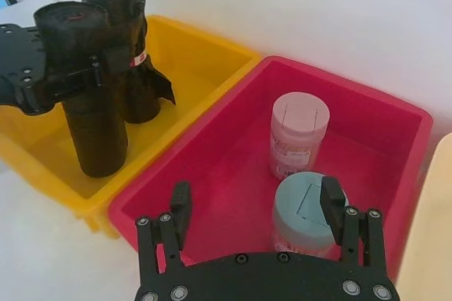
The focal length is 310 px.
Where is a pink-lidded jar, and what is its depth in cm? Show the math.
Position in the image: (300, 132)
Edge pixels: (270, 134), (323, 138)
Size in pixels = sqrt((323 - 270)**2 + (138 - 134)**2) = 53 px
Real size ~ 4.6 cm
Distance from the camera = focal length * real size / size in pixels = 310 * 4.6 / 53 = 26.9 cm
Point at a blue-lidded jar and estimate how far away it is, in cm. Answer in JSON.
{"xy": [305, 214], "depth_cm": 19.9}
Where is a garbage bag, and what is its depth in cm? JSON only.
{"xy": [94, 128], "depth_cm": 26.1}
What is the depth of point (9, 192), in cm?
29.7
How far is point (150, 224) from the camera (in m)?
0.145
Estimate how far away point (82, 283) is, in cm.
24.8
